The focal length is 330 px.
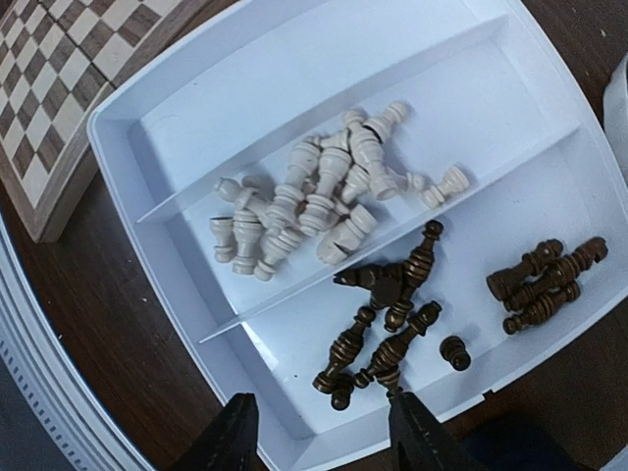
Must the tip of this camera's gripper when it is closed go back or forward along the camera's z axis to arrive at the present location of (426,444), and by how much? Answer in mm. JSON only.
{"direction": "back", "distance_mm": 30}

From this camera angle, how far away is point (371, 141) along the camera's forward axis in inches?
6.82

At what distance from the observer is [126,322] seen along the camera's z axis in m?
0.22

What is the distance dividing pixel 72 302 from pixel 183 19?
9.49 inches

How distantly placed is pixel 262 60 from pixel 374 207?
4.74 inches

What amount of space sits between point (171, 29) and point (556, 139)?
25.4cm

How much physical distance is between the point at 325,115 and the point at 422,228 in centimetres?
8.6

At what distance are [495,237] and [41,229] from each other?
0.33 metres

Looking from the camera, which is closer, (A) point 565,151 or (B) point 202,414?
(A) point 565,151

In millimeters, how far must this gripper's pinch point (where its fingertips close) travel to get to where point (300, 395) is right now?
123

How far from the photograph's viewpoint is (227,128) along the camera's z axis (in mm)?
201

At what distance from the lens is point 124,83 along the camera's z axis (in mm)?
169

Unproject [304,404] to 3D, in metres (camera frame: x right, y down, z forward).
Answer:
(-0.010, 0.115, 0.202)

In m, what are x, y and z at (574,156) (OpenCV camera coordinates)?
(0.163, -0.049, 0.165)

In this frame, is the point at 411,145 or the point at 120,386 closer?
the point at 411,145

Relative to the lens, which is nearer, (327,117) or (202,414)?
(327,117)

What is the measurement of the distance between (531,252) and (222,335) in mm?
202

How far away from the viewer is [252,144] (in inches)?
6.79

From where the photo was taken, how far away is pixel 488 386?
15.4 centimetres

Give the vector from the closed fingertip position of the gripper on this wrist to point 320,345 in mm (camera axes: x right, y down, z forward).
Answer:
(-1, 16, 108)

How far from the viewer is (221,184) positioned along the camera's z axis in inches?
6.83

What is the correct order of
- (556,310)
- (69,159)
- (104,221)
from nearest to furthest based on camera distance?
(556,310), (69,159), (104,221)

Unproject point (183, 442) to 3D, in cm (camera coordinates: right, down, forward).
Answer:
(-11.0, 17.1, 21.9)

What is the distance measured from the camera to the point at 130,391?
223 millimetres

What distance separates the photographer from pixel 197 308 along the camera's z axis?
0.643 feet

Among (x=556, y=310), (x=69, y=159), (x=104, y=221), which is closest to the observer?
(x=556, y=310)

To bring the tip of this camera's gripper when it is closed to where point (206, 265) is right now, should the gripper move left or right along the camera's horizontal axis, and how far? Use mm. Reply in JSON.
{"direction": "left", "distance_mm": 74}
